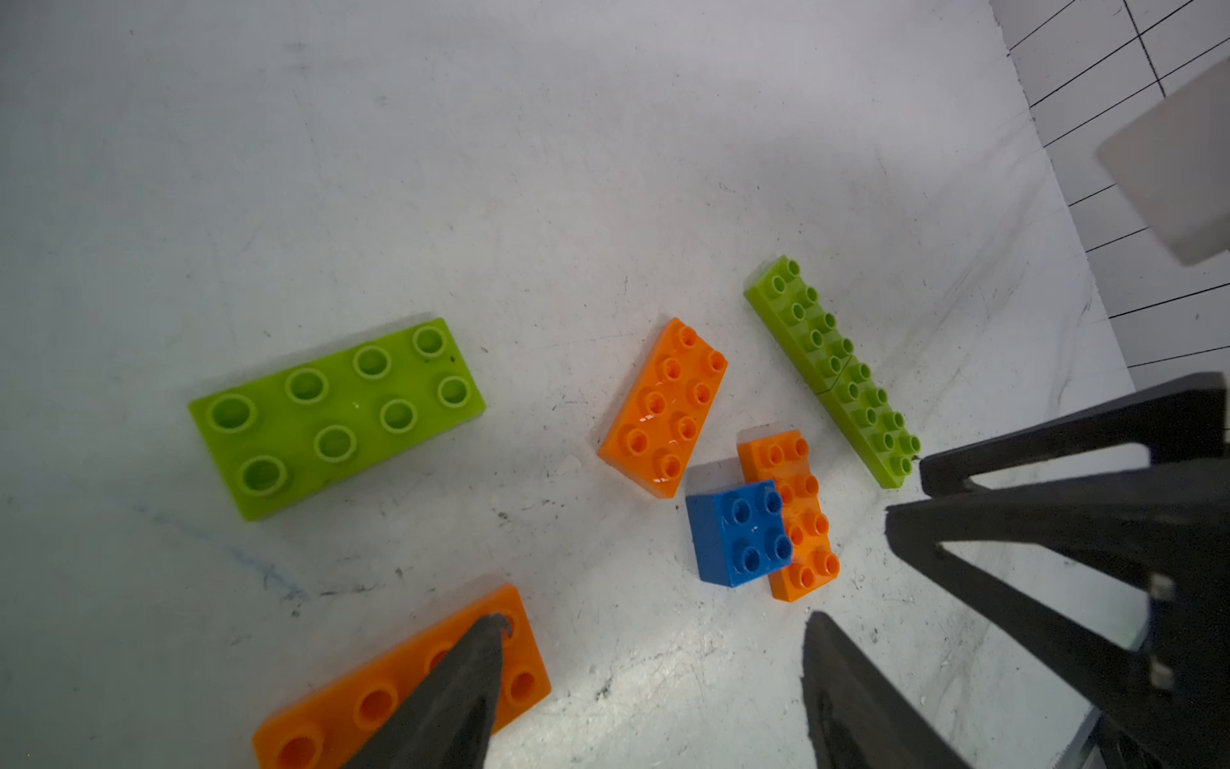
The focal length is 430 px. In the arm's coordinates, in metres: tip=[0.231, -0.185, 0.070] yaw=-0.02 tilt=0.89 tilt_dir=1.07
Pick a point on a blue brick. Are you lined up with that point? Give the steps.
Blue brick: at (740, 540)
Going straight down, the gripper lands at: (547, 595)
Offset right in the image ≈ 0.066 m
Offset up in the image ≈ 0.014 m
Image right, in the arm's axes = (cos(yaw), sin(yaw)) = (cos(-0.02), sin(-0.02)) = (1.000, -0.020)
Image up, in the arm's axes = (-sin(yaw), cos(yaw)) = (0.020, 1.000)
Move = offset right × image right + offset up × image up = 0.066 × (1.000, -0.020) + 0.014 × (0.020, 1.000) = (0.066, 0.013) m
Goal = tip + move = (0.231, -0.185) + (0.066, 0.013) = (0.297, -0.172) m
Distance to move = √(0.066² + 0.013²) = 0.067 m
Lined up (within 0.02 m)? 0.067 ≥ 0.02, so no
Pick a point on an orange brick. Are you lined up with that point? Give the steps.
Orange brick: at (655, 430)
Going straight down, the gripper lands at: (547, 595)
Offset right in the image ≈ 0.035 m
Offset up in the image ≈ 0.052 m
Image right, in the arm's axes = (cos(yaw), sin(yaw)) = (cos(-0.02), sin(-0.02)) = (1.000, -0.020)
Image up, in the arm's axes = (-sin(yaw), cos(yaw)) = (0.020, 1.000)
Move = offset right × image right + offset up × image up = 0.035 × (1.000, -0.020) + 0.052 × (0.020, 1.000) = (0.036, 0.051) m
Goal = tip + move = (0.231, -0.185) + (0.036, 0.051) = (0.267, -0.134) m
Distance to move = √(0.036² + 0.051²) = 0.062 m
Lined up (within 0.02 m)? 0.062 ≥ 0.02, so no
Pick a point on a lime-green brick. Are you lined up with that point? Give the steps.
Lime-green brick: at (318, 420)
Going straight down, the gripper lands at: (547, 595)
Offset right in the image ≈ -0.069 m
Offset up in the image ≈ 0.046 m
Image right, in the arm's axes = (cos(yaw), sin(yaw)) = (cos(-0.02), sin(-0.02)) = (1.000, -0.020)
Image up, in the arm's axes = (-sin(yaw), cos(yaw)) = (0.020, 1.000)
Move = offset right × image right + offset up × image up = -0.069 × (1.000, -0.020) + 0.046 × (0.020, 1.000) = (-0.068, 0.047) m
Goal = tip + move = (0.231, -0.185) + (-0.068, 0.047) = (0.163, -0.138) m
Distance to move = √((-0.068)² + 0.047²) = 0.083 m
Lined up (within 0.02 m)? 0.083 ≥ 0.02, so no
